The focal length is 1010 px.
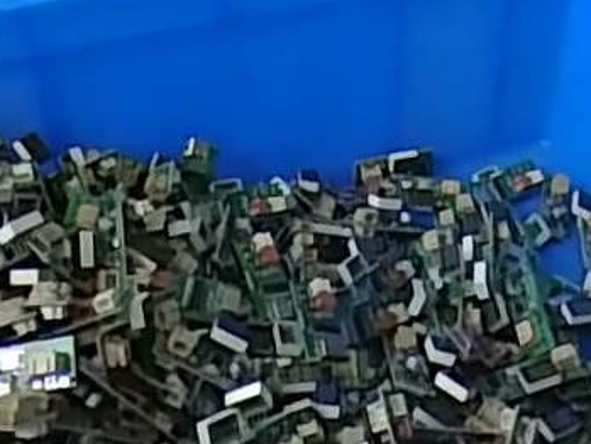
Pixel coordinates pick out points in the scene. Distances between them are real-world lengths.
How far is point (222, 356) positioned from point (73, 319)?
5.0 cm

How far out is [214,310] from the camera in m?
0.348

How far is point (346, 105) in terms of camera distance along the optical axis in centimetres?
43.3

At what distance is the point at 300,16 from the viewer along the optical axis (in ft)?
1.291

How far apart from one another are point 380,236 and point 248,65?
0.291 ft

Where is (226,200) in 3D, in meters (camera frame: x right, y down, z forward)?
(-0.027, -0.009, 0.396)

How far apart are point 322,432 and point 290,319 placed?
48 mm

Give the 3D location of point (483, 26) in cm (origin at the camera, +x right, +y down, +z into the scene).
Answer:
(7.9, -8.2, 41.7)

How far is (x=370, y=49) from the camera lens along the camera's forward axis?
41.6 cm

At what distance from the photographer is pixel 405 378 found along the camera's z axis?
1.118ft

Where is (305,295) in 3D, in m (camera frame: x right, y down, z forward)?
(0.004, 0.025, 0.353)

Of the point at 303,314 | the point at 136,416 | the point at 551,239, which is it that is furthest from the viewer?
the point at 551,239

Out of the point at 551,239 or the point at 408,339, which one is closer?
the point at 408,339

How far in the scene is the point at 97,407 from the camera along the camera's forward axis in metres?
0.310

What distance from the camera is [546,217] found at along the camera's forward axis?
0.436 m

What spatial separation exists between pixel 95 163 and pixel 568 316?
18.6 cm

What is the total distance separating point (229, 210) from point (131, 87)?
6.3cm

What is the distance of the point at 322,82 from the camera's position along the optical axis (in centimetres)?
42.1

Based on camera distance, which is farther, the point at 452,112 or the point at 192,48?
the point at 452,112

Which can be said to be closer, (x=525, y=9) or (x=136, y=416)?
(x=136, y=416)

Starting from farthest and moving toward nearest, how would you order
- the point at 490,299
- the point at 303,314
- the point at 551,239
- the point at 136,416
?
the point at 551,239
the point at 490,299
the point at 303,314
the point at 136,416

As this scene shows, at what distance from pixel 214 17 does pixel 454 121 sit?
13.1 cm

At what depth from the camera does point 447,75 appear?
1.427ft
